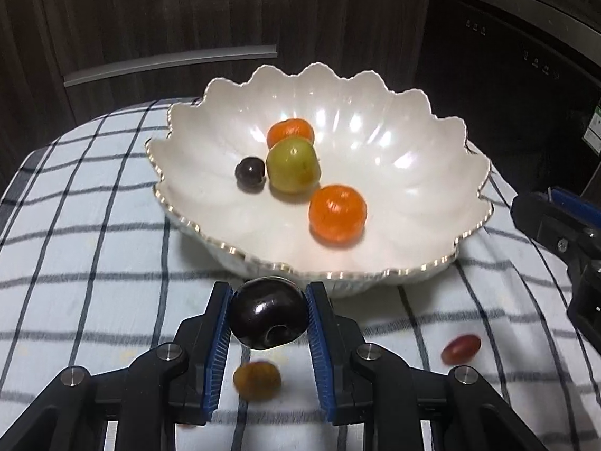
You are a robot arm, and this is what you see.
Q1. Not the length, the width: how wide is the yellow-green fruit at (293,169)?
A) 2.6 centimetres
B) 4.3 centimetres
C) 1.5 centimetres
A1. B) 4.3 centimetres

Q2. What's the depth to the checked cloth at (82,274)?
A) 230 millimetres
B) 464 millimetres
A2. A) 230 millimetres

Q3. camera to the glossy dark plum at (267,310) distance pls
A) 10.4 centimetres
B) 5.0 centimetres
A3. A) 10.4 centimetres

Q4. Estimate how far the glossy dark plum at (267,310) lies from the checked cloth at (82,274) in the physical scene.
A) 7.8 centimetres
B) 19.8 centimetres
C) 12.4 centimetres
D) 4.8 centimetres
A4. B) 19.8 centimetres

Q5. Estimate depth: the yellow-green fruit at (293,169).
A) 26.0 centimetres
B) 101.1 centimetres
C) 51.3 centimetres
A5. A) 26.0 centimetres

